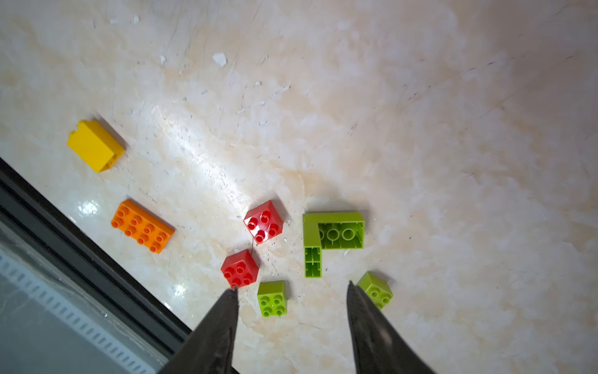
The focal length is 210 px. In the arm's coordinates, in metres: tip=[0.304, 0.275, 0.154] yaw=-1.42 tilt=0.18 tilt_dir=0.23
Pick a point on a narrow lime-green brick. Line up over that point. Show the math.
Narrow lime-green brick: at (377, 289)
Spot straight below the gripper: (295, 191)
Gap right in the picture ≈ 0.095 m
Gap up in the picture ≈ -0.105 m
Picture right, in the arm's axes = (cos(yaw), sin(yaw)) = (cos(-1.42), sin(-1.42)) = (0.150, -0.989)
Picture up, in the arm's axes = (-sin(yaw), cos(yaw)) = (0.989, 0.150)
Move = gap right * picture right + gap up * picture up = 0.095 * (0.150, -0.989) + (-0.105) * (0.989, 0.150) = (-0.090, -0.110) m
New position = tip + move = (0.304, 0.275) + (-0.090, -0.110) = (0.214, 0.165) m
Length of the move = sqrt((-0.090)^2 + (-0.110)^2) = 0.142 m
Lined up to begin with (within 0.02 m)? 0.142 >= 0.02, so no
